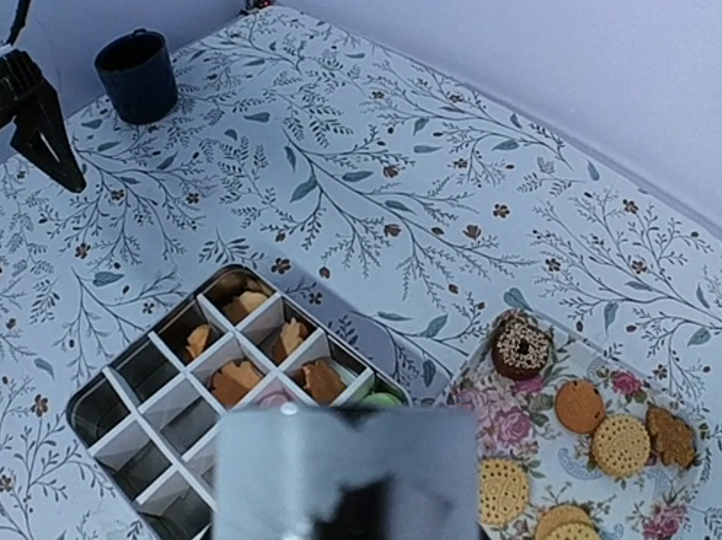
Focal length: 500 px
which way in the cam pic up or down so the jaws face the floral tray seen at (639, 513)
From the wrist cam's viewpoint, getting the tool on the floral tray seen at (639, 513) means going down.

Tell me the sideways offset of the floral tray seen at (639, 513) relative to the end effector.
With respect to the gripper tips, the lateral displacement of the floral tray seen at (639, 513) is 22.0 cm right.

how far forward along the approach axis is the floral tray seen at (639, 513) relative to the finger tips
Along where the gripper points, the separation between its tips and the floral tray seen at (639, 513) is 8.6 cm.

